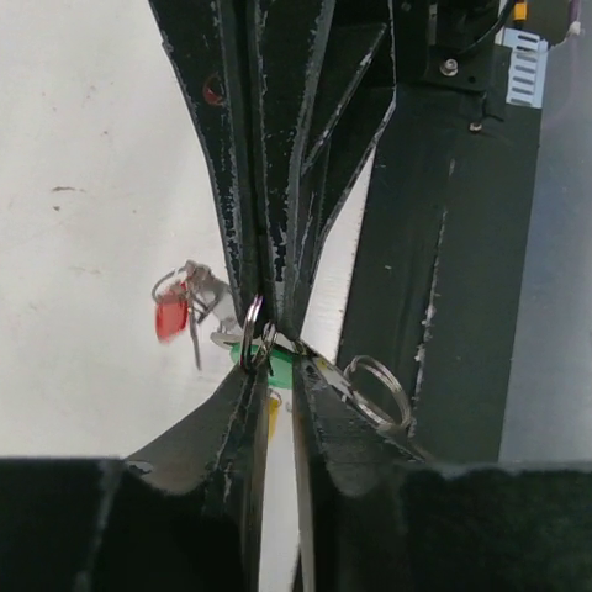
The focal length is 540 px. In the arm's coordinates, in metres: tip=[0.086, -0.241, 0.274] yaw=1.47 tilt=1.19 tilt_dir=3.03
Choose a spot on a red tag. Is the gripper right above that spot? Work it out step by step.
Red tag: at (174, 307)
Spot straight below the gripper: (279, 368)
Error right in the picture ≈ -0.071 m
Error up in the picture ≈ 0.088 m
Picture right, in the arm's axes = (cos(yaw), sin(yaw)) = (cos(1.47), sin(1.47)) = (0.101, 0.995)
Picture up, in the arm's axes = (-sin(yaw), cos(yaw)) = (-0.995, 0.101)
Move = error right × picture right + error up × picture up = -0.071 × (0.101, 0.995) + 0.088 × (-0.995, 0.101) = (-0.095, -0.062) m
Target = tip + move = (0.086, -0.241) + (-0.095, -0.062) = (-0.009, -0.303) m
Length of the move = √((-0.095)² + (-0.062)²) = 0.113 m
Lined up (within 0.02 m)? 0.113 ≥ 0.02, so no
